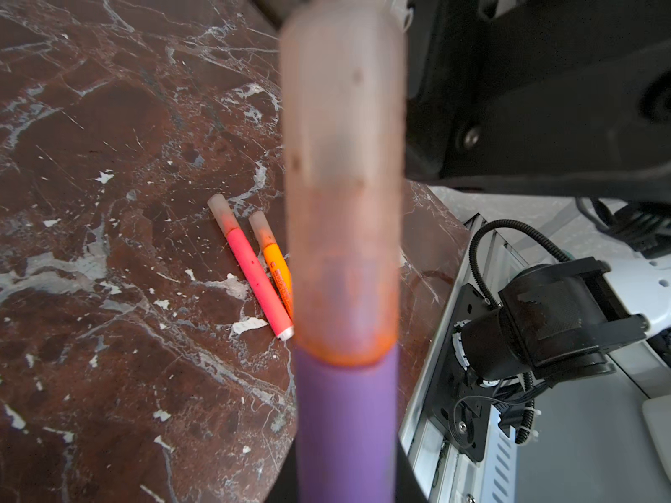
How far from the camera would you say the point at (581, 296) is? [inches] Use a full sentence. From the viewpoint of this photo, the point at (581, 296) is 8.5 in away.
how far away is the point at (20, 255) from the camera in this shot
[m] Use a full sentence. From the viewpoint of this photo, the point at (20, 255) is 0.183 m away.
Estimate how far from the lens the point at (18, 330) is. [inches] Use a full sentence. In camera coordinates, the point at (18, 330) has a depth of 6.5 in.
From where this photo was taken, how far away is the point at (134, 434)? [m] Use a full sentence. The z-distance from the camera to the point at (134, 434) is 0.166 m.
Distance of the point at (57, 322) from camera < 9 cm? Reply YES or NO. NO
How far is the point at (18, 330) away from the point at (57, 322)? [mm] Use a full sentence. Taking depth into account, the point at (18, 330) and the point at (57, 322) are 15 mm apart.
